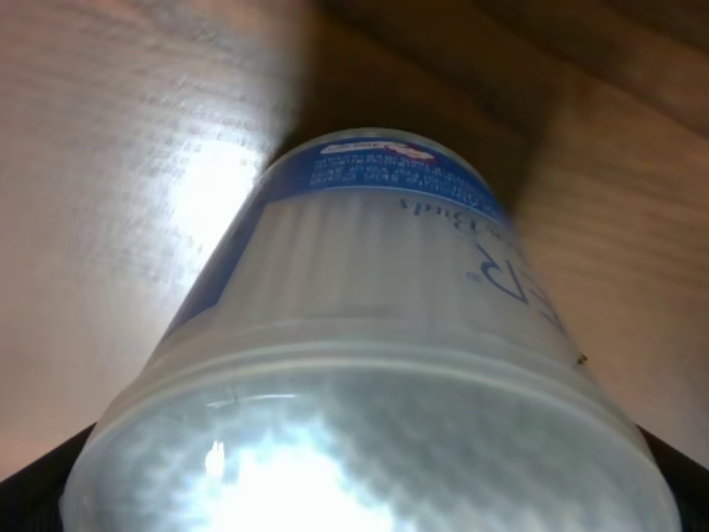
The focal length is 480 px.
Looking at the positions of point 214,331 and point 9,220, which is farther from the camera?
point 9,220

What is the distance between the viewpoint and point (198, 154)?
13.2cm

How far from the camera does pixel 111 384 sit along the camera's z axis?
18.1cm

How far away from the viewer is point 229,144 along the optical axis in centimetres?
13.0

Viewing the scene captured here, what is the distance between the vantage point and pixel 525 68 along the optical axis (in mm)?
118

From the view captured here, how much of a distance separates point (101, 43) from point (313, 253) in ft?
0.29

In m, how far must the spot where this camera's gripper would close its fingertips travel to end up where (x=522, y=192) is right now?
0.08

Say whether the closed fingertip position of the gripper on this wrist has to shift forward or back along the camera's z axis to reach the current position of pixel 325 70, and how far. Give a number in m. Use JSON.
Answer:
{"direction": "forward", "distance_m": 0.024}

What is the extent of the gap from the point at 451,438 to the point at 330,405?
15 mm

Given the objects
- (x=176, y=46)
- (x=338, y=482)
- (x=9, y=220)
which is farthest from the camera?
(x=9, y=220)

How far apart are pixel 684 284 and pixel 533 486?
0.12 m

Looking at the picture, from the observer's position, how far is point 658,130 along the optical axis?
12.6cm

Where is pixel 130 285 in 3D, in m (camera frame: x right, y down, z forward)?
(-0.073, 0.007, 0.156)

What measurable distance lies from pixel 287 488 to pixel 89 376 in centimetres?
14.8

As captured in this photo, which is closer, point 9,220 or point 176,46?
point 176,46

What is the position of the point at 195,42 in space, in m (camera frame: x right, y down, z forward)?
(-0.039, -0.055, 0.116)

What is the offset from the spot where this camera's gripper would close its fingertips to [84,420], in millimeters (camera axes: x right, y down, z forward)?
(-108, 28, 97)

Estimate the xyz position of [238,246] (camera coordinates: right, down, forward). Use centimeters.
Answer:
(-2.0, -0.3, 8.3)

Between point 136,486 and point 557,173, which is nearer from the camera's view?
point 136,486

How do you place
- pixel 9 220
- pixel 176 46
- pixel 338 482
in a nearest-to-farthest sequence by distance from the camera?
pixel 338 482
pixel 176 46
pixel 9 220

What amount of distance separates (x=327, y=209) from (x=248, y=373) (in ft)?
0.12

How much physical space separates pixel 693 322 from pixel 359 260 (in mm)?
146

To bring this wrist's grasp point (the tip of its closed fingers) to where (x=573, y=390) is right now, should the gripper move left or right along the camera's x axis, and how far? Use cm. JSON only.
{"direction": "right", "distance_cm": 2.8}

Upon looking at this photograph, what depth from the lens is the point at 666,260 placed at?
14.7cm

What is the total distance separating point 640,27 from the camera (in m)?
0.11

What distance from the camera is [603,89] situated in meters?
0.12

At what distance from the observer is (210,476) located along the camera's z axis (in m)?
0.06
